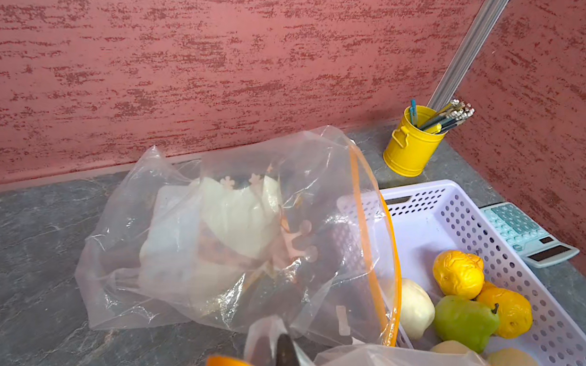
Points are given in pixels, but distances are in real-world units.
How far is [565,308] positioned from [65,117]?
2.925 feet

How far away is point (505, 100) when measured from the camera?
76.8 cm

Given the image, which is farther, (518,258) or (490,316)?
(518,258)

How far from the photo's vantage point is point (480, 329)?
0.445 meters

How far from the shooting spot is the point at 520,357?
0.436 m

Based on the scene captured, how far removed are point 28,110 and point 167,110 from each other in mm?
205

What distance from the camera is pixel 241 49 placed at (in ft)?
1.774

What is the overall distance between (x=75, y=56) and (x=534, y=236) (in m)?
0.849

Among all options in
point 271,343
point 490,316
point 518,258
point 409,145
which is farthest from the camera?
point 409,145

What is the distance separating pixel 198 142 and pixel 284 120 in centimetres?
19.2

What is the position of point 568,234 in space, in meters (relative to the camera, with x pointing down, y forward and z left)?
(0.099, 0.711, -0.578)

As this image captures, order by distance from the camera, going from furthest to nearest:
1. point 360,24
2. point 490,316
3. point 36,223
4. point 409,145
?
point 409,145 → point 360,24 → point 36,223 → point 490,316

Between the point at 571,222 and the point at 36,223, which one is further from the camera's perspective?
the point at 571,222

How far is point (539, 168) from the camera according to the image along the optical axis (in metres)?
0.733

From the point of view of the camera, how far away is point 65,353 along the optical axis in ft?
1.241

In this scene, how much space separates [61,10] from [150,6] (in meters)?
0.112

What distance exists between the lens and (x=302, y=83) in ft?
2.152

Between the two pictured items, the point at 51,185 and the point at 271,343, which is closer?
the point at 271,343

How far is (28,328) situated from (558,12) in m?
1.018

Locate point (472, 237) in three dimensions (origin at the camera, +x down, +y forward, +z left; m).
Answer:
(0.087, 0.579, -0.311)

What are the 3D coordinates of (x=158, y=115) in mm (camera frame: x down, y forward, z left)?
(-115, 562, 246)

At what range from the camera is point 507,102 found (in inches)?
30.08

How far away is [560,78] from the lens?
0.669 m
